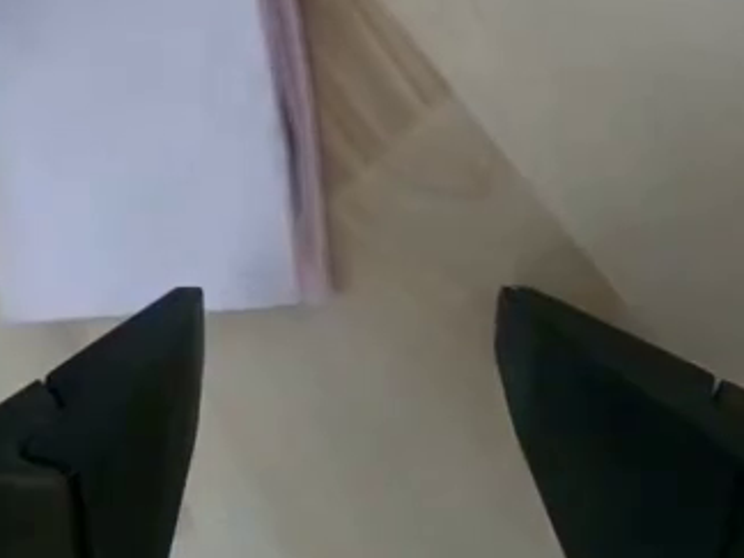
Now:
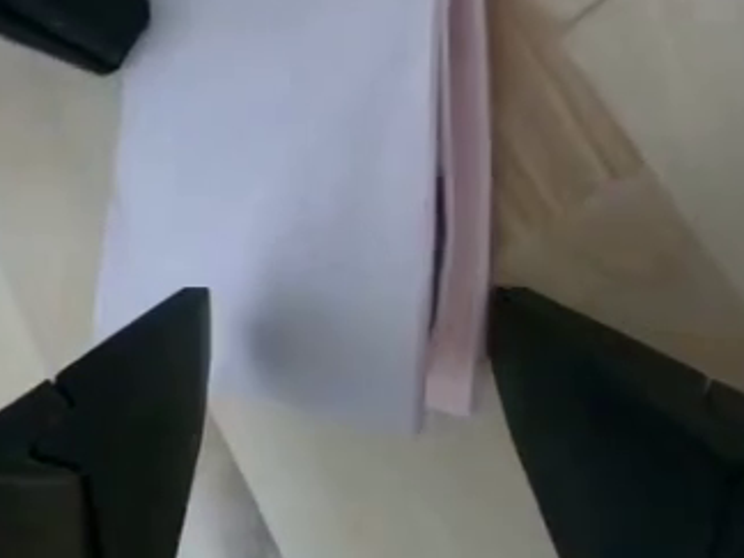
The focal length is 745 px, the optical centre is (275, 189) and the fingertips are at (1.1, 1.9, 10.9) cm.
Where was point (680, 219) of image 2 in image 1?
[486, 137]
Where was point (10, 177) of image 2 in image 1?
out of view
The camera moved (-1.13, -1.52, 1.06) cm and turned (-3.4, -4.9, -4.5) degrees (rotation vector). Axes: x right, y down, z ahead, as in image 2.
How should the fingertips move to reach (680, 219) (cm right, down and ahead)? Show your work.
In image 1: (486, 137)
Lens distortion: small
With the camera's turn undone = (486, 137) rotated by (3.4, 4.9, 4.5) degrees = (563, 110)
Shift in x = 563 - 680 = -117 px
Pixels from centre = 563 - 275 = 288 px
Depth = (focal length × move right - pixels from centre × move ahead) / shift = (745 × (-1.13) - 288 × 1.06) / (-117) = (-841.85 - 305.28) / (-117) = -1147.13 / (-117) = 9.8 cm
Right of the camera = (x - centre x) × depth / focal length = (680 - 275) × 9.8 / 745 = 5.3 cm
Down from the camera = (y - centre y) × depth / focal length = (219 - 189) × 9.8 / 745 = 0.4 cm
From the fingertips = (right, down, depth) - fingertips = (5.3, 0.4, 9.8) - (1.1, 1.9, 10.9) = (4.2, -1.5, -1.1) cm
If I closed now, would that point be between the fingertips? maybe
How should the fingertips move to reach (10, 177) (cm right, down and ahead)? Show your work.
In image 1: out of view, so can't triangulate
Depth by eye ≈ 17.9 cm
Right of the camera = (x - centre x) × depth / focal length = (10 - 275) × 17.9 / 745 = -6.4 cm
Down from the camera = (y - centre y) × depth / focal length = (177 - 189) × 17.9 / 745 = -0.3 cm
From the fingertips = (right, down, depth) - fingertips = (-6.4, -0.3, 17.9) - (1.1, 1.9, 10.9) = (-7.5, -2.2, 7.0) cm
If I closed now, would that point be between the fingertips? no
